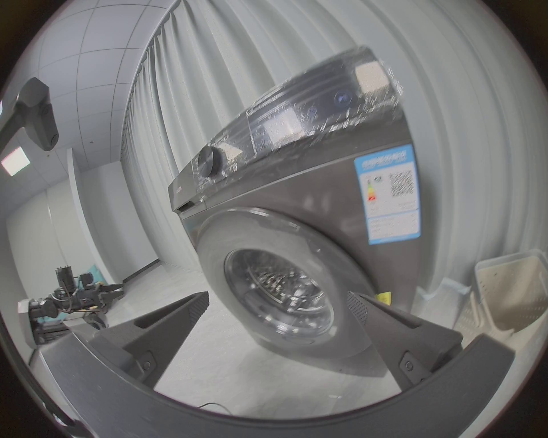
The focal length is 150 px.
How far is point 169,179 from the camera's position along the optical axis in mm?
1192

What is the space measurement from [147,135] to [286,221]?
6.341 feet

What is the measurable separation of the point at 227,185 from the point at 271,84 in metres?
0.683

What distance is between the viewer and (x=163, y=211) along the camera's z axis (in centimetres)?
159.2

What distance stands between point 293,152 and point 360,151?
0.079 meters

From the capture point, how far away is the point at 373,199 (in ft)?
0.498

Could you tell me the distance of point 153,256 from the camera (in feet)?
9.735

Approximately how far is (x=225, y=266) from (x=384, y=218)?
378 mm

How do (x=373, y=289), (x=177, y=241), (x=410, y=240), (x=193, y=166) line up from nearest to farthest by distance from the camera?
(x=410, y=240), (x=373, y=289), (x=193, y=166), (x=177, y=241)

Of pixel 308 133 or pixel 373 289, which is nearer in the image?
pixel 308 133

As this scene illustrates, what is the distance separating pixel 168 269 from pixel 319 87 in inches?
122.44

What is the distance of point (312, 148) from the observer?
0.162 meters

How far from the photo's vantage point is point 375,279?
18.6cm

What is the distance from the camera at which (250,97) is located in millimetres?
610

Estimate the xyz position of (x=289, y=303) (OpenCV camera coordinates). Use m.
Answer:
(0.049, 0.281, 0.448)

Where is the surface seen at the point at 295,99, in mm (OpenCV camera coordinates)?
(26, -143, 147)

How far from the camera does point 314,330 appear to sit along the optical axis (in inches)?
13.03

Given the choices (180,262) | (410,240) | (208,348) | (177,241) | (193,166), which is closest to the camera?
(410,240)

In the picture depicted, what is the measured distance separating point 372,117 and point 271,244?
0.782 ft

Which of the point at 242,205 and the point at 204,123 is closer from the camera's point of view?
the point at 242,205

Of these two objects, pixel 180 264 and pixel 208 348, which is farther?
pixel 180 264

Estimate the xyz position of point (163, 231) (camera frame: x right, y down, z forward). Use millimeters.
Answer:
(-1650, 187, 1885)

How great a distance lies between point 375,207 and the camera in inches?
6.05
